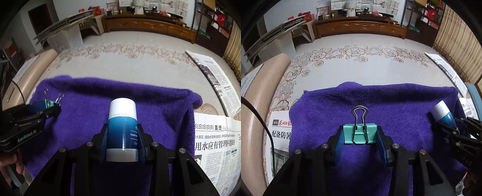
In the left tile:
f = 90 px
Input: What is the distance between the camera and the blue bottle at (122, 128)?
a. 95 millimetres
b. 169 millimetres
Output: a.
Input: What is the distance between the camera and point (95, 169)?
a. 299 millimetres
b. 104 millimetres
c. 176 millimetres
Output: b.
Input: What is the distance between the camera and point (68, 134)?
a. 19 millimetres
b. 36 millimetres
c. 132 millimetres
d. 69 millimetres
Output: c.
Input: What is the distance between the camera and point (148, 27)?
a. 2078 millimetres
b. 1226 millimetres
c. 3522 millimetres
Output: b.
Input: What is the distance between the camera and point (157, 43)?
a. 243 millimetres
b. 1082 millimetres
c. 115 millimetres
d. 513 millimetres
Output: b.
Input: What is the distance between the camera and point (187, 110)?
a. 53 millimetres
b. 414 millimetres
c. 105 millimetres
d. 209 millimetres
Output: c.
